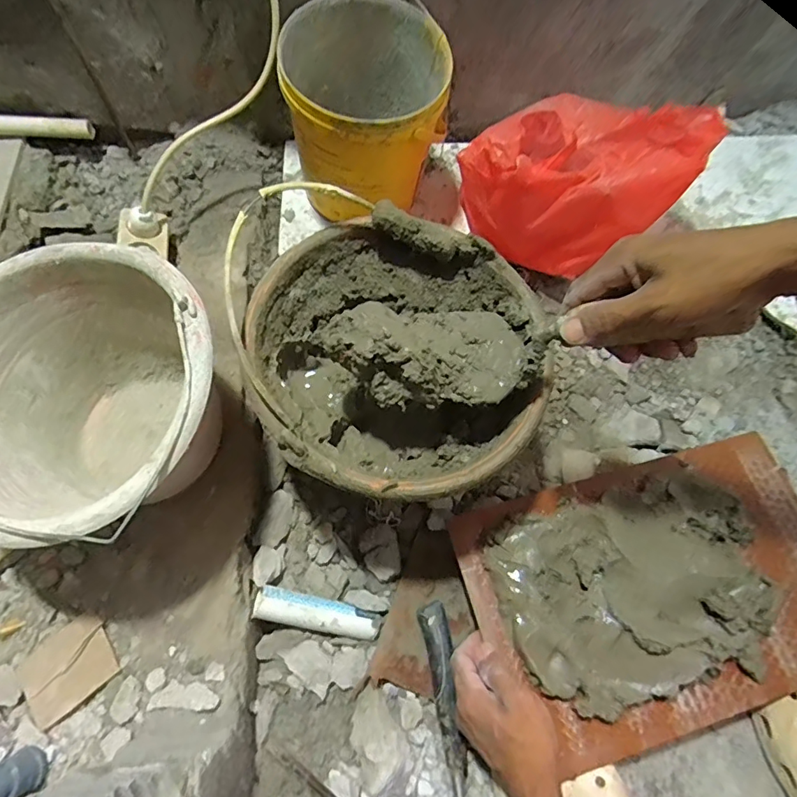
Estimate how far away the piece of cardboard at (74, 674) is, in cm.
44.4
